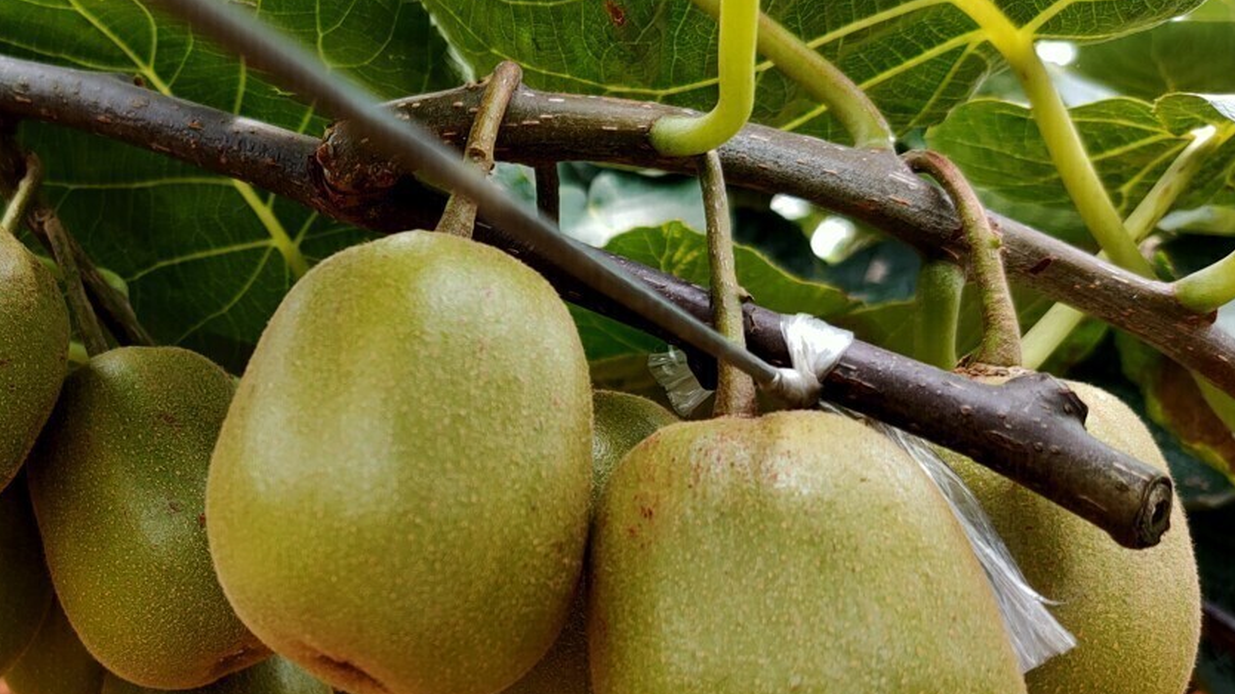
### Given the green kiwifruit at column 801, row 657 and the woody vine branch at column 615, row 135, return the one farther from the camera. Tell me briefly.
My answer is the woody vine branch.

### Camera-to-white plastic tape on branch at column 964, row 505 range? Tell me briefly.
About 261 mm from the camera.

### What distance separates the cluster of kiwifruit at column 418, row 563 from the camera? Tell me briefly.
Close to 227 mm.

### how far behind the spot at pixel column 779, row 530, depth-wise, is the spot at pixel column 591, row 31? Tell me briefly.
134 mm, approximately.

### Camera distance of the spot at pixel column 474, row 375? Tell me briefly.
Roughly 234 mm from the viewpoint.

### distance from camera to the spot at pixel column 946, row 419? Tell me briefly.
The depth is 256 mm.

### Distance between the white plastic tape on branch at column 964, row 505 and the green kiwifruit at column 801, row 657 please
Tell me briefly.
roughly 54 mm

